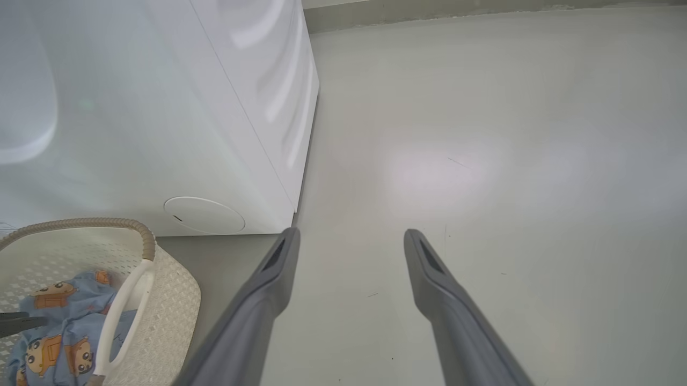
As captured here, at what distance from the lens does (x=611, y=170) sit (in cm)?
38.9

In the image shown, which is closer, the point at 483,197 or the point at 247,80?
the point at 247,80

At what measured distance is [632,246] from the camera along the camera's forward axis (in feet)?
1.044

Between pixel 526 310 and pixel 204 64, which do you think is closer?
pixel 204 64

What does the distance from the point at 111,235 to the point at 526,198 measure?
1.878 ft

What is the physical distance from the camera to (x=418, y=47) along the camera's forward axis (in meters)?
0.689

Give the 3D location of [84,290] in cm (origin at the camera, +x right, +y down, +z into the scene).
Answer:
(-37.0, 14.2, 36.0)

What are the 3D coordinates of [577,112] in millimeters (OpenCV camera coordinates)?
(441, -149, 473)

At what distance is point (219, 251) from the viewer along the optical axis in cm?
41.7

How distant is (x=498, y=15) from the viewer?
73.1cm

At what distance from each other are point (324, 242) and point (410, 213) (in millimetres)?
139

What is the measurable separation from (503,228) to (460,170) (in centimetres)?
11.7

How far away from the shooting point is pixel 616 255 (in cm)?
31.6

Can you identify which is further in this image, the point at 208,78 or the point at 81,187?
the point at 81,187

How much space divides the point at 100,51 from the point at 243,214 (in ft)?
0.736

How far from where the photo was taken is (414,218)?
39.9 centimetres

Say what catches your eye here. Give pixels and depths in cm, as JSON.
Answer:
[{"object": "washing machine", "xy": [161, 108], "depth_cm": 21.2}]

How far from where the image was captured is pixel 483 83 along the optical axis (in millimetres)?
566
